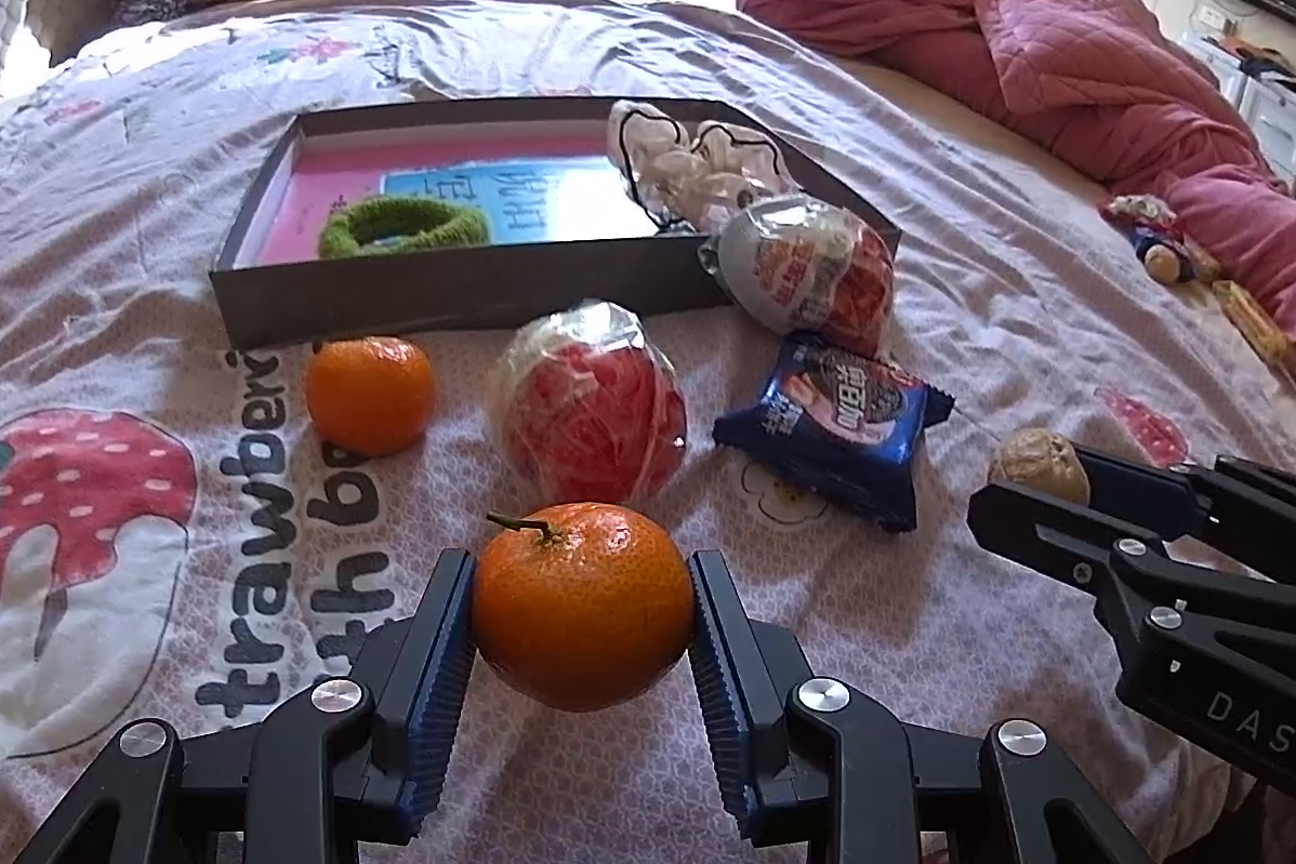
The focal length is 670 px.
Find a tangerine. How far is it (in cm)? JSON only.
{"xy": [583, 598], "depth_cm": 9.8}
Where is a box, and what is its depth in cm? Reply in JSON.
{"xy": [600, 247], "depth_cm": 25.1}
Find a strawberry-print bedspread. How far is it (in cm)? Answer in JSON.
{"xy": [24, 515], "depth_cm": 15.7}
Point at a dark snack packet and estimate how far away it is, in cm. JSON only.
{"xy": [835, 422], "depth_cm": 19.5}
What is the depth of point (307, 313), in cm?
23.8
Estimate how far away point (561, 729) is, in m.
0.14
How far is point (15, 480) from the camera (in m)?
0.16
